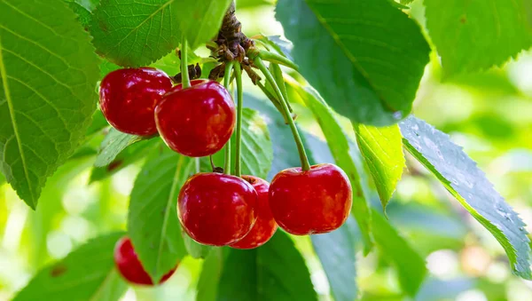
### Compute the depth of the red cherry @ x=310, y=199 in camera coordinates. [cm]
24.8

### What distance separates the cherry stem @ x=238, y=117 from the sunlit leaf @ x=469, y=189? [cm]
7.2

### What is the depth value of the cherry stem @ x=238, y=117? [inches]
10.0

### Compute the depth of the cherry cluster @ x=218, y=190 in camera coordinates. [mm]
240

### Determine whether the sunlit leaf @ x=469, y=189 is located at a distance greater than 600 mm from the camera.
Nope.

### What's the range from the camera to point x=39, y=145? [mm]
235

